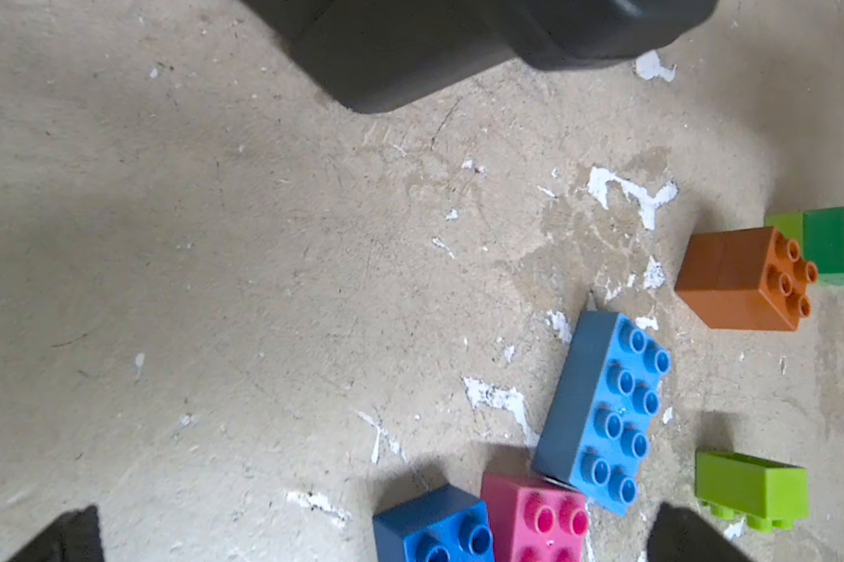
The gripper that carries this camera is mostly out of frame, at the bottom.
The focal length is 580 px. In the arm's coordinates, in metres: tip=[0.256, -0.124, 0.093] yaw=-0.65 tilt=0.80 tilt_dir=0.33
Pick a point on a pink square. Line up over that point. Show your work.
Pink square: at (536, 539)
Going straight down, the gripper lands at: (241, 451)
Gap right in the image ≈ 0.095 m
Gap up in the image ≈ -0.032 m
Image right, in the arm's axes = (cos(yaw), sin(yaw)) = (cos(-0.65), sin(-0.65)) = (0.796, -0.605)
Image up, in the arm's axes = (-sin(yaw), cos(yaw)) = (0.605, 0.796)
Move = gap right × image right + gap up × image up = 0.095 × (0.796, -0.605) + (-0.032) × (0.605, 0.796) = (0.056, -0.083) m
New position = tip + move = (0.256, -0.124) + (0.056, -0.083) = (0.312, -0.207) m
Length of the move = √(0.056² + (-0.083)²) = 0.100 m
Lined up before the move (within 0.02 m)? 0.100 ≥ 0.02, so no
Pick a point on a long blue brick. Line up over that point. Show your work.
Long blue brick: at (604, 407)
Going straight down, the gripper lands at: (241, 451)
Gap right in the image ≈ 0.130 m
Gap up in the image ≈ 0.004 m
Image right, in the arm's axes = (cos(yaw), sin(yaw)) = (cos(-0.65), sin(-0.65)) = (0.796, -0.605)
Image up, in the arm's axes = (-sin(yaw), cos(yaw)) = (0.605, 0.796)
Move = gap right × image right + gap up × image up = 0.130 × (0.796, -0.605) + 0.004 × (0.605, 0.796) = (0.106, -0.075) m
New position = tip + move = (0.256, -0.124) + (0.106, -0.075) = (0.362, -0.199) m
Length of the move = √(0.106² + (-0.075)²) = 0.130 m
Lined up before the move (within 0.02 m)? 0.130 ≥ 0.02, so no
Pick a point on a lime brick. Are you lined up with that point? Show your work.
Lime brick: at (750, 489)
Going straight down, the gripper lands at: (241, 451)
Gap right in the image ≈ 0.211 m
Gap up in the image ≈ -0.032 m
Image right, in the arm's axes = (cos(yaw), sin(yaw)) = (cos(-0.65), sin(-0.65)) = (0.796, -0.605)
Image up, in the arm's axes = (-sin(yaw), cos(yaw)) = (0.605, 0.796)
Move = gap right × image right + gap up × image up = 0.211 × (0.796, -0.605) + (-0.032) × (0.605, 0.796) = (0.149, -0.153) m
New position = tip + move = (0.256, -0.124) + (0.149, -0.153) = (0.405, -0.277) m
Length of the move = √(0.149² + (-0.153)²) = 0.214 m
Lined up (within 0.02 m)? 0.214 ≥ 0.02, so no
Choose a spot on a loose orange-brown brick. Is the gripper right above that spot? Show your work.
Loose orange-brown brick: at (741, 275)
Going straight down, the gripper lands at: (241, 451)
Gap right in the image ≈ 0.208 m
Gap up in the image ≈ 0.052 m
Image right, in the arm's axes = (cos(yaw), sin(yaw)) = (cos(-0.65), sin(-0.65)) = (0.796, -0.605)
Image up, in the arm's axes = (-sin(yaw), cos(yaw)) = (0.605, 0.796)
Move = gap right × image right + gap up × image up = 0.208 × (0.796, -0.605) + 0.052 × (0.605, 0.796) = (0.197, -0.084) m
New position = tip + move = (0.256, -0.124) + (0.197, -0.084) = (0.453, -0.208) m
Length of the move = √(0.197² + (-0.084)²) = 0.214 m
Lined up (within 0.02 m)? 0.214 ≥ 0.02, so no
